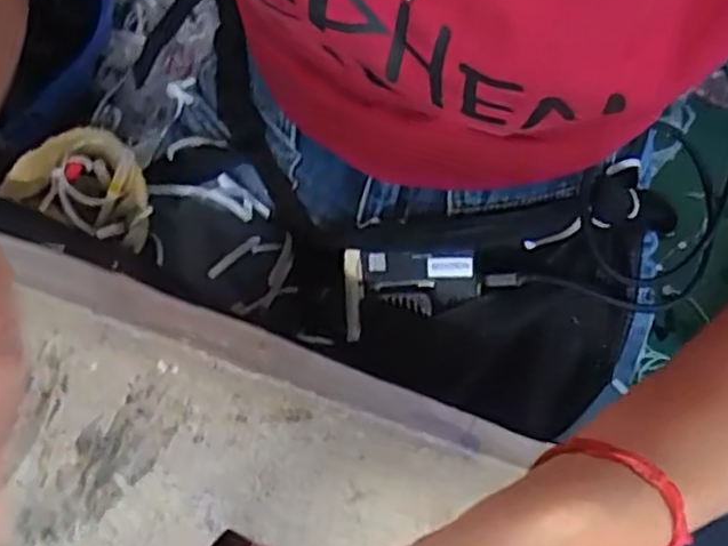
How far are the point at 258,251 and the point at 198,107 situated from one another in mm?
104

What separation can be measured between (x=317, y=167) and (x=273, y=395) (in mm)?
166

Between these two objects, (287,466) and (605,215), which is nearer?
(287,466)

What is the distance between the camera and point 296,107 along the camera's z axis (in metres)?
0.430

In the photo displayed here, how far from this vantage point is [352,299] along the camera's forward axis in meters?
0.438

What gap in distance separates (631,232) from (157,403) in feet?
0.902

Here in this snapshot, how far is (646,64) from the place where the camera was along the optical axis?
0.243 m

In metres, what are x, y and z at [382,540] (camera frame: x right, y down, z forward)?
(0.008, 0.110, 0.312)

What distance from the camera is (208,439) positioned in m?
0.330

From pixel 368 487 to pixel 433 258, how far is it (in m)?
0.150

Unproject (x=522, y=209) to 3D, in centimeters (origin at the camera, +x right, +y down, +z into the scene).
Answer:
(9.3, -3.7, 43.7)

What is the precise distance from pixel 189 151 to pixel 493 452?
270 mm

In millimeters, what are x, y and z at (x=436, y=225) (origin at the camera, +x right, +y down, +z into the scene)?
(42, -27, 431)

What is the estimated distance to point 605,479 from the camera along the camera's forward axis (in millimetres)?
196

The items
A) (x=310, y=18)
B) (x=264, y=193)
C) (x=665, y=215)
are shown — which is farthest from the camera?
(x=264, y=193)

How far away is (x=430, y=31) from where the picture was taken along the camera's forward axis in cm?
26.5

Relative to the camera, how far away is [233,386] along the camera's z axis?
33.5 centimetres

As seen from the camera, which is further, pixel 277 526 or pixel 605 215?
pixel 605 215

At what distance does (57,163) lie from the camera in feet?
1.486

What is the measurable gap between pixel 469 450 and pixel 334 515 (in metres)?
0.062

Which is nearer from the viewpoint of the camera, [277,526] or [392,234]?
[277,526]

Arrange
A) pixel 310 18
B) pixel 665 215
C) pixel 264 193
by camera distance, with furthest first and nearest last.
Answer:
pixel 264 193 → pixel 665 215 → pixel 310 18

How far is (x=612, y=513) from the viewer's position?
189 millimetres
